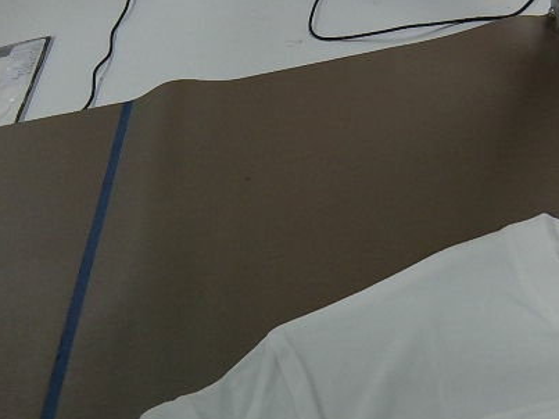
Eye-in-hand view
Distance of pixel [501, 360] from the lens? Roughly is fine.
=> roughly 34cm
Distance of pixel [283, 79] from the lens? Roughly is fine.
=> roughly 54cm
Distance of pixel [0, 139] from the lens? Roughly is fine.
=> roughly 61cm
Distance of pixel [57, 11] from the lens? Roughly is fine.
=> roughly 94cm
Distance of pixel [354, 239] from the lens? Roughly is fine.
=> roughly 42cm
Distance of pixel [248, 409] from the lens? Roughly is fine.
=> roughly 37cm
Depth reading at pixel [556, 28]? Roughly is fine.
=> roughly 47cm
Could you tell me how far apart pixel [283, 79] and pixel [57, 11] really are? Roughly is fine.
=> roughly 54cm
